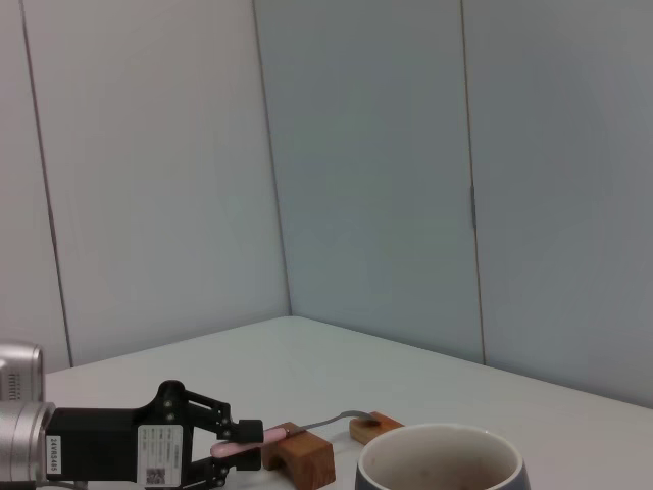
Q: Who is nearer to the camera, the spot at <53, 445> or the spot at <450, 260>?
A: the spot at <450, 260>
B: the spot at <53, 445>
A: B
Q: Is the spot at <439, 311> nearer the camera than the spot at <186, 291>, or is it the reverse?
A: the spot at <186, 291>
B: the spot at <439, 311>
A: B
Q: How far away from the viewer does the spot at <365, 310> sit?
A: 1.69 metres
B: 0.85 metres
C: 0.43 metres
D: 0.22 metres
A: B
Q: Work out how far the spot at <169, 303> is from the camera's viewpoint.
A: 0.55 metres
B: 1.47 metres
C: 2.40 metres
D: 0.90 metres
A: D
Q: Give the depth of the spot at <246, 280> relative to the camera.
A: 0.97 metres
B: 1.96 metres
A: A
